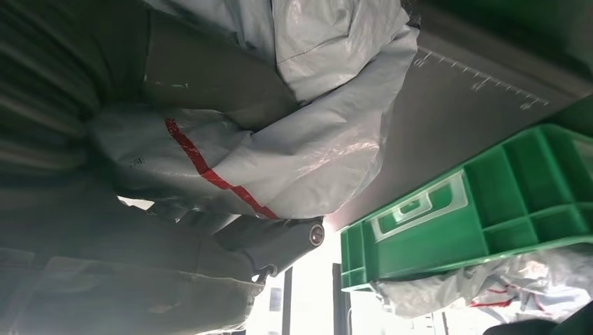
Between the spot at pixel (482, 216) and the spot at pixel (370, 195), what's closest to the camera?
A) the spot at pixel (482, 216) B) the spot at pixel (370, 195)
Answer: A
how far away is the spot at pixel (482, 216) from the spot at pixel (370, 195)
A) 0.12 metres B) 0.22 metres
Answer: A
